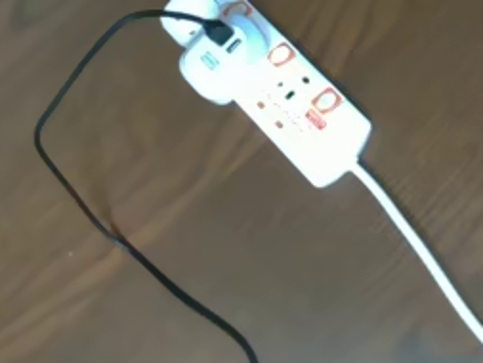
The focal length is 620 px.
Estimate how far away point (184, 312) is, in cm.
51.2
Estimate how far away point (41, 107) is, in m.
0.588
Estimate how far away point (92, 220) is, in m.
0.549
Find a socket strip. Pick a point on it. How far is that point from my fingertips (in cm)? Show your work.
Where the fingertips would meet: pixel (223, 343), depth ≈ 9.5 cm
Socket strip: pixel (289, 98), depth ≈ 49.2 cm
Ahead = object depth - fingertip depth = 49.2 - 9.5 = 39.7 cm
Right of the fingertips ≈ 5.1 cm
Down from the fingertips ≈ -4.8 cm
Straight-line distance = sqrt(ahead^2 + right^2 + down^2) = sqrt(39.7^2 + 5.1^2 + (-4.8)^2) = 40.3 cm
